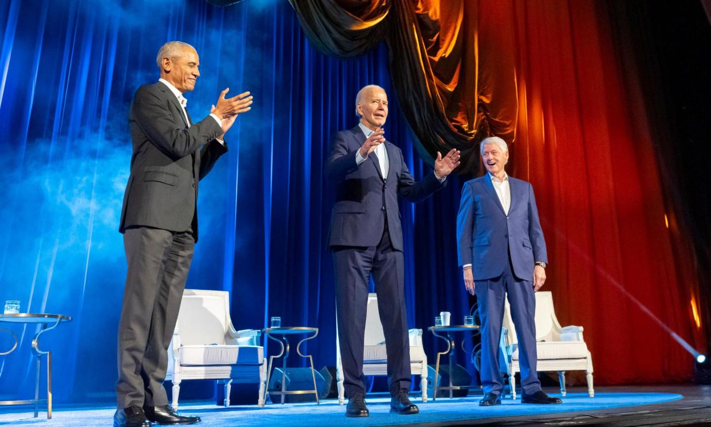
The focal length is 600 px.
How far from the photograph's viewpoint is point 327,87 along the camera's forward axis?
591 cm

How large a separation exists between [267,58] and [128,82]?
1.28 m

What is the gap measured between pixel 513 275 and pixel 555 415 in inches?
45.6

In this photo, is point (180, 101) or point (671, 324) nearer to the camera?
point (180, 101)

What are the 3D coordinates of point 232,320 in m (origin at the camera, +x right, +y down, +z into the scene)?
(-1.04, 0.91, 5.08)

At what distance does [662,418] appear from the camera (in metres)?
2.15

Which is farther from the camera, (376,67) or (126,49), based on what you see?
(376,67)

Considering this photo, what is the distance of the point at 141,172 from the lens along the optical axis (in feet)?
7.29

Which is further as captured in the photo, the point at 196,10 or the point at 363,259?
the point at 196,10

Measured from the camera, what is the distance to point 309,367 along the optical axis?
5.14m

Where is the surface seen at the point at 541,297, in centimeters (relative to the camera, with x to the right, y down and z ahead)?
(160, 72, 514)

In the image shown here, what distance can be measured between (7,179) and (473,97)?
416 cm

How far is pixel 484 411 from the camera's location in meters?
2.88

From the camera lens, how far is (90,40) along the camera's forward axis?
4926mm

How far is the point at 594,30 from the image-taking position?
707cm

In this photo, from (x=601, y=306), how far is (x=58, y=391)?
16.8 feet

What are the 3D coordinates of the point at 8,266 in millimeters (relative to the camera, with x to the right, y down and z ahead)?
(-2542, 390, 4395)

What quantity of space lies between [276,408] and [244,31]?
136 inches

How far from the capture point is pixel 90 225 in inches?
185

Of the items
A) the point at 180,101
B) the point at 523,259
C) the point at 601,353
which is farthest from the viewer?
the point at 601,353

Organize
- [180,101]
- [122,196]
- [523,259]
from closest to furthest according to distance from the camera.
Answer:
[180,101], [523,259], [122,196]

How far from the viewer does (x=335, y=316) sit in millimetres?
5465

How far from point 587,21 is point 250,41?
4069mm
